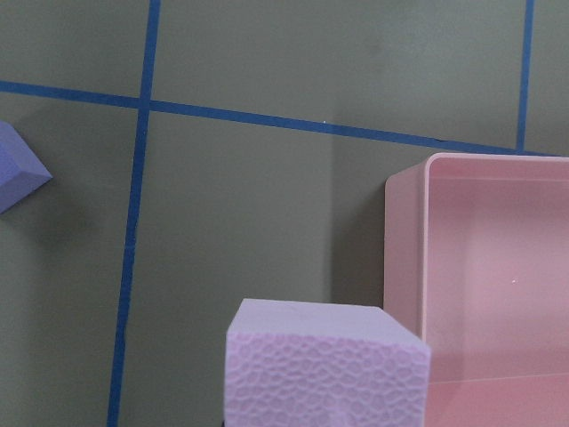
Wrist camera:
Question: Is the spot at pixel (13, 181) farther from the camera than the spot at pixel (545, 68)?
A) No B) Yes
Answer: A

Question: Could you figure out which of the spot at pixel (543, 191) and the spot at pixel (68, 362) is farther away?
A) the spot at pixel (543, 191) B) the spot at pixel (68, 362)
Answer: A

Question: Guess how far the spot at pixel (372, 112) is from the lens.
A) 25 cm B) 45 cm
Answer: B

